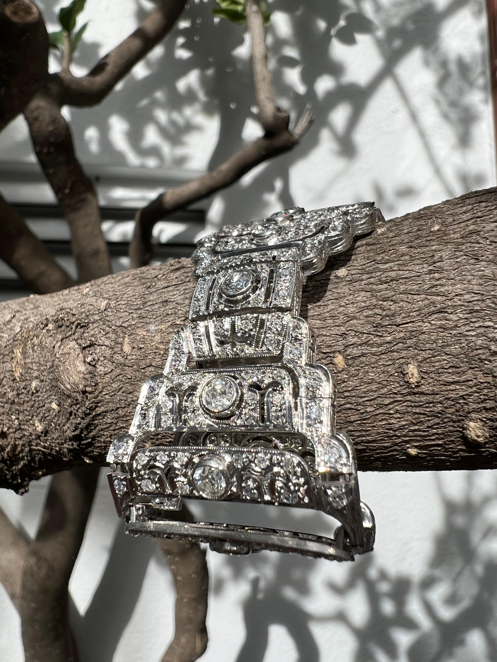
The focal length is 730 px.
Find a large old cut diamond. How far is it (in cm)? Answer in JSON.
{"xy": [219, 395], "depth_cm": 10.0}
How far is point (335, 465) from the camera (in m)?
0.09
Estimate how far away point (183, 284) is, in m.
0.12
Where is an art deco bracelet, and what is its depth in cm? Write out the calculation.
Location: (248, 398)
Endpoints: (218, 549), (285, 210)
Apparent size = sqrt((285 - 218)^2 + (549 - 210)^2) = 346 px
True size: about 4.8 cm
Depth = focal length * true size / apparent size = 730 * 4.8 / 346 = 10.1 cm
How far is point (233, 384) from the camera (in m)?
0.10
